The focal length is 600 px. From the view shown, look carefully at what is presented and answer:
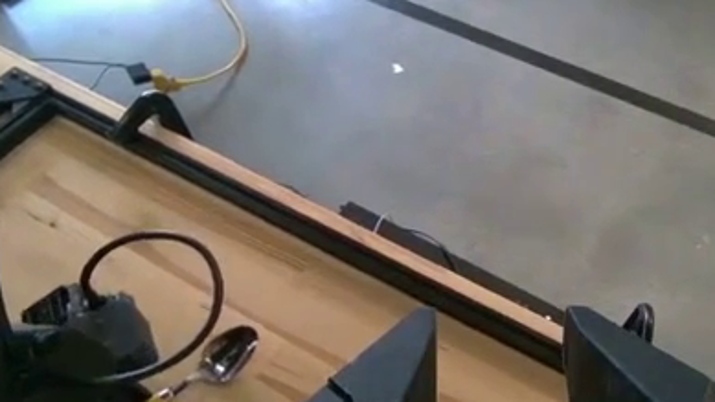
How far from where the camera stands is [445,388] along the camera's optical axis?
53.0 cm

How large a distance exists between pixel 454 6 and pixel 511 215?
934 millimetres

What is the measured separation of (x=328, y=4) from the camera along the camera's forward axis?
2235 mm

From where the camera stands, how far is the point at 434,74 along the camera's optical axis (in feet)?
6.50

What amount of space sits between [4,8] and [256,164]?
1.22 metres

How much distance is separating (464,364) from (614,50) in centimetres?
177.8

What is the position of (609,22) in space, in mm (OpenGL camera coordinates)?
(908, 645, -2064)

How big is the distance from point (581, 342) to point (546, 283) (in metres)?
1.49

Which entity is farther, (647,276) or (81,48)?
(81,48)

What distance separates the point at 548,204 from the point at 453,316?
3.831ft

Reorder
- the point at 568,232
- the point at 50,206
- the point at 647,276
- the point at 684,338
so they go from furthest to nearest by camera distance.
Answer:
the point at 568,232
the point at 647,276
the point at 684,338
the point at 50,206

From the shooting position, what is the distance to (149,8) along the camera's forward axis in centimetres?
229.6

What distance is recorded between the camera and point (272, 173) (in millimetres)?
1794

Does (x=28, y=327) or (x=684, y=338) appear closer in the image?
(x=28, y=327)

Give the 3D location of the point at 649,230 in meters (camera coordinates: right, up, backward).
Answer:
(0.813, -0.080, -1.556)

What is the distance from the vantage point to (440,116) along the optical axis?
1.87 m

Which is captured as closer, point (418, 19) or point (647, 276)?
point (647, 276)

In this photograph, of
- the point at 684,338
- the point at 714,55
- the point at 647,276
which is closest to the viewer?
the point at 684,338

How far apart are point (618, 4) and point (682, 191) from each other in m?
0.86

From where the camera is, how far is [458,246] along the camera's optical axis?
5.199 feet

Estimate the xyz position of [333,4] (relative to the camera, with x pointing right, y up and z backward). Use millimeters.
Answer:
(-76, 711, -2232)

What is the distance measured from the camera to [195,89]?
202.9 centimetres

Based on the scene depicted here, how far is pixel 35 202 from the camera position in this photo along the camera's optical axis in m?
0.70
